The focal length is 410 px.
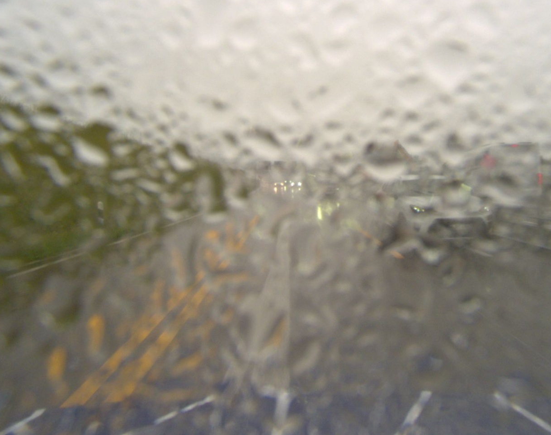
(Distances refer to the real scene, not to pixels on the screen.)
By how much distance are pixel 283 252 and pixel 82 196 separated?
44.5 feet

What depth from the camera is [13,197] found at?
15.1 metres

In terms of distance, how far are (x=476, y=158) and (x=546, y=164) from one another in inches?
136

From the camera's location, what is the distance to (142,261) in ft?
29.6

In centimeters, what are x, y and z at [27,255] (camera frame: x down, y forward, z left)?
(80, 926, 538)

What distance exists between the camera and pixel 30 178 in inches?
680

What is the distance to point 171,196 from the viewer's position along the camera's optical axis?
3051 cm

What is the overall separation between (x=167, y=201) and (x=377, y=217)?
19724mm

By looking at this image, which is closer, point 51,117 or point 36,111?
point 36,111

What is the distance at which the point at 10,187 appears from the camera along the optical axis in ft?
50.9

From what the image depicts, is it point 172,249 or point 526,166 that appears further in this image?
point 526,166

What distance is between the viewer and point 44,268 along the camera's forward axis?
32.1 ft

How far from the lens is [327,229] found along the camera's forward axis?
13424mm

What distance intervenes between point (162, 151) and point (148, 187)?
26991 millimetres

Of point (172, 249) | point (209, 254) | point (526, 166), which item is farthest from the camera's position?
point (526, 166)

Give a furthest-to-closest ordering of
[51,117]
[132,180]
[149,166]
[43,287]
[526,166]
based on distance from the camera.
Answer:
1. [149,166]
2. [51,117]
3. [132,180]
4. [526,166]
5. [43,287]

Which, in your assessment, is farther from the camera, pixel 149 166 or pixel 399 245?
pixel 149 166

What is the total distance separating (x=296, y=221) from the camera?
7505 millimetres

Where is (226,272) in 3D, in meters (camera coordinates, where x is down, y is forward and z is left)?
(1.00, 7.79, 0.88)

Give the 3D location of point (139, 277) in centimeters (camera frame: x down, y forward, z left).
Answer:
(105, 764, 244)

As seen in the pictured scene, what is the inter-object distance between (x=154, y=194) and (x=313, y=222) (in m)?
16.1

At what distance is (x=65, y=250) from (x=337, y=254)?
661 centimetres

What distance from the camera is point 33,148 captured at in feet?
69.6
